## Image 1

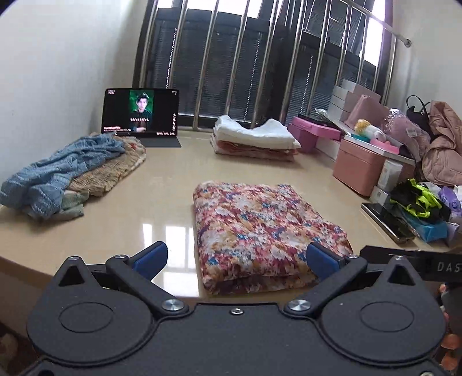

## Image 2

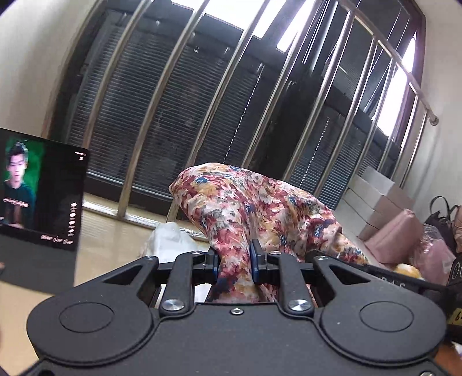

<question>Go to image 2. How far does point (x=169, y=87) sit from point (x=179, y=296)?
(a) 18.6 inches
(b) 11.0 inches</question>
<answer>a</answer>
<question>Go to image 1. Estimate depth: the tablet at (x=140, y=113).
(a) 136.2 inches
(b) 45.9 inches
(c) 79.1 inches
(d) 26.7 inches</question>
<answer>d</answer>
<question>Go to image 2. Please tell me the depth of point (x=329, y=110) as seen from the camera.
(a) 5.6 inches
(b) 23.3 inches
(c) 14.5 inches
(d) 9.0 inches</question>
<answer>b</answer>
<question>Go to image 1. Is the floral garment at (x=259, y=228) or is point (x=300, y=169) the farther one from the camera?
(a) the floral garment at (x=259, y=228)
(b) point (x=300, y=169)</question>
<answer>b</answer>
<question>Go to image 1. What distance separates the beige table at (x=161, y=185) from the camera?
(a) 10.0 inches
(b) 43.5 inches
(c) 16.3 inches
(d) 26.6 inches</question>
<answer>c</answer>
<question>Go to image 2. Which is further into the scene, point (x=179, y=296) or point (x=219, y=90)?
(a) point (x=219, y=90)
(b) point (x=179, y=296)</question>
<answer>a</answer>
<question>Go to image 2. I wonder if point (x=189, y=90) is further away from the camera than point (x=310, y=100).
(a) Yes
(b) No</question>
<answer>b</answer>
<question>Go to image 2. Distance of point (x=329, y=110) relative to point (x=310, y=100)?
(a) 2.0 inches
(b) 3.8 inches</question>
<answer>b</answer>
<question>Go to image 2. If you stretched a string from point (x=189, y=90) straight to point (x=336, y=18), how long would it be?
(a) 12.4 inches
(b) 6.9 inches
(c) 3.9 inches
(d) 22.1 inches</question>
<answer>d</answer>
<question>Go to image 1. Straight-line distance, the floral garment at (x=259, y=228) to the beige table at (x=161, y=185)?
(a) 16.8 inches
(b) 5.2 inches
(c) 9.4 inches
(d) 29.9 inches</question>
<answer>c</answer>
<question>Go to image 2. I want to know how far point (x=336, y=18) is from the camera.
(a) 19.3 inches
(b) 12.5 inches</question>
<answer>a</answer>
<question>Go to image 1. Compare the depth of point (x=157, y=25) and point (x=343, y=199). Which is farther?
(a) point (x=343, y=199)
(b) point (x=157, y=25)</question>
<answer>b</answer>
